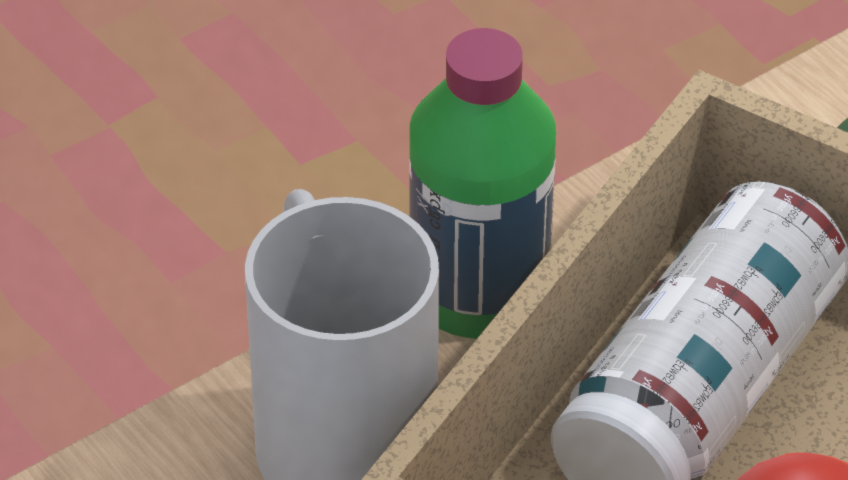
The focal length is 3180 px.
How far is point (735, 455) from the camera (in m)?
1.276
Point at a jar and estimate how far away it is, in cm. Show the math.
Pixel: (704, 340)
Opposite edges: (641, 303), (762, 393)
Apparent span = √((762 - 641)² + (393 - 303)²) = 151 px
Actual span ≈ 5.9 cm
Depth = focal length × actual span / apparent span = 3180 × 5.9 / 151 = 124.3 cm
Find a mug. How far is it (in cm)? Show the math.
Pixel: (338, 378)
Opposite edges: (249, 334), (437, 334)
Apparent span = 437 - 249 = 188 px
Actual span ≈ 7.2 cm
Depth = focal length × actual span / apparent span = 3180 × 7.2 / 188 = 121.8 cm
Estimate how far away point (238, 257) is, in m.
2.180
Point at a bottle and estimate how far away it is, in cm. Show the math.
Pixel: (482, 178)
Opposite edges: (409, 183), (553, 183)
Apparent span = 553 - 409 = 144 px
Actual span ≈ 5.8 cm
Depth = focal length × actual span / apparent span = 3180 × 5.8 / 144 = 128.1 cm
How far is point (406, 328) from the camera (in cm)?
118.9
